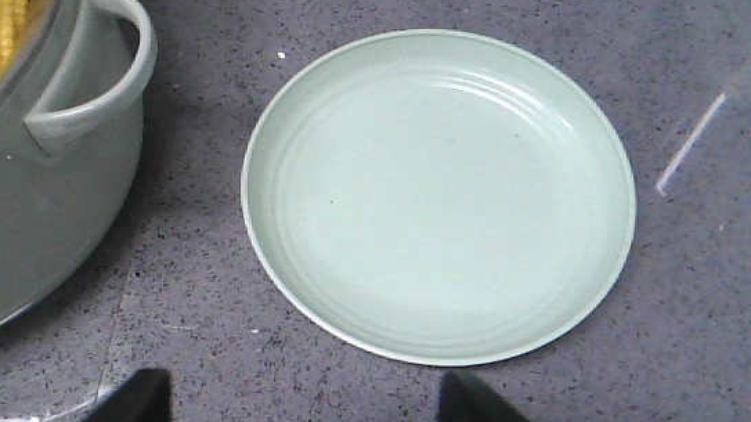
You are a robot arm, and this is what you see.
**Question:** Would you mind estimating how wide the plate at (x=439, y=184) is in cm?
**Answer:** 19.2

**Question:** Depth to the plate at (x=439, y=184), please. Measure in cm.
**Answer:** 36.7

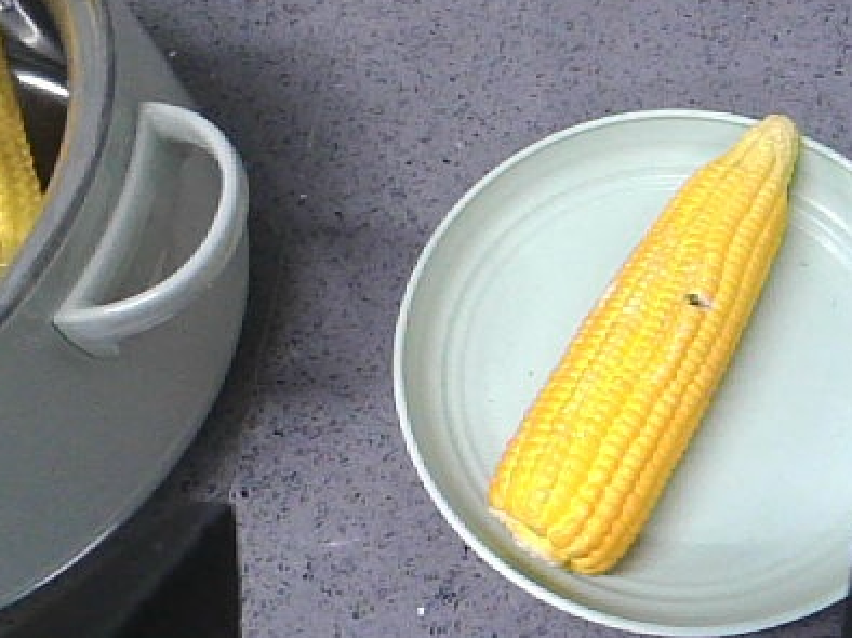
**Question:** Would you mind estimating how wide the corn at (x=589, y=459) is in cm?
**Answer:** 4.6

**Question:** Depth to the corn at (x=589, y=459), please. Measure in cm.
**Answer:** 32.7

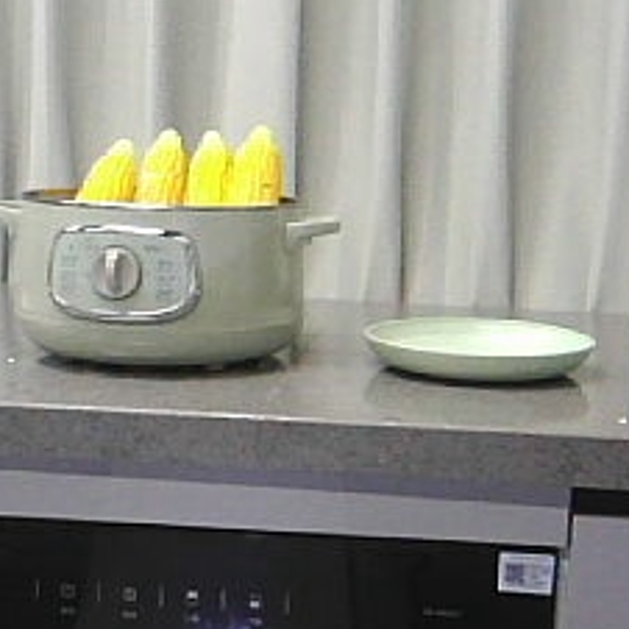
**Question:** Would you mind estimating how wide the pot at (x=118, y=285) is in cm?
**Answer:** 12.7

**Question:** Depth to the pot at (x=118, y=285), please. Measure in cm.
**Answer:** 112.9

